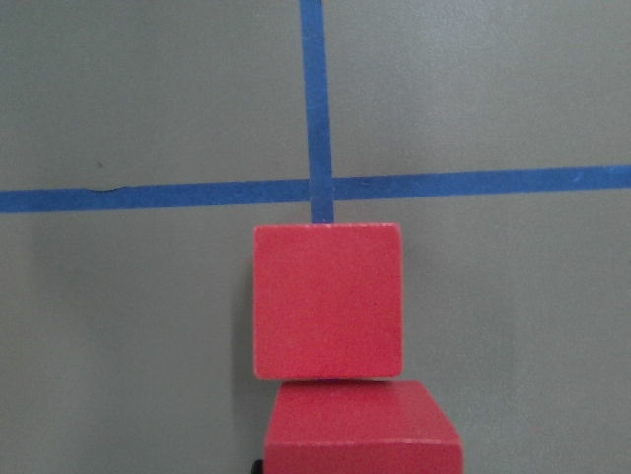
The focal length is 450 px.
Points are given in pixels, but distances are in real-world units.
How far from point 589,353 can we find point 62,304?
23.3 centimetres

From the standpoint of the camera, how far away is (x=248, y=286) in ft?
0.658

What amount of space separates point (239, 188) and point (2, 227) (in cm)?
10.8

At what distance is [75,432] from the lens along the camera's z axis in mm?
204

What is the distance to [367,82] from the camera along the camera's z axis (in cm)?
19.8

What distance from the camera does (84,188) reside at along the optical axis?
20.2 centimetres

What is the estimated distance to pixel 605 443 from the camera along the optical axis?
0.197m

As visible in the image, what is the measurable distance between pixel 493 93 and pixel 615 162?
6.1cm

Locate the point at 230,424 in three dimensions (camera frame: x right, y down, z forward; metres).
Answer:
(-0.038, 0.084, 0.201)

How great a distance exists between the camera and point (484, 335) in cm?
19.8

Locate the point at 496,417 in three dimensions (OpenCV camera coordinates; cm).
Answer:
(7.9, 7.9, 19.8)

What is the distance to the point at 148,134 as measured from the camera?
0.659 ft

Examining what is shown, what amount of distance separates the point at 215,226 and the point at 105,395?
90mm

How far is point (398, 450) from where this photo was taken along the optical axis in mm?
122

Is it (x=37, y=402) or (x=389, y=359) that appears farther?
(x=37, y=402)

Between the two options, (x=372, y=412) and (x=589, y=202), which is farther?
(x=589, y=202)

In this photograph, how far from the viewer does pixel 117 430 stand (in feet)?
0.666

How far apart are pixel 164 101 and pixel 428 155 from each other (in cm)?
11.8

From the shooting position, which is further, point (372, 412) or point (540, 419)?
point (540, 419)

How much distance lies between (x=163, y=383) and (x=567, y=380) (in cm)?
17.7

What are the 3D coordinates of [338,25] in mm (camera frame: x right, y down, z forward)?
(10, -91, 198)
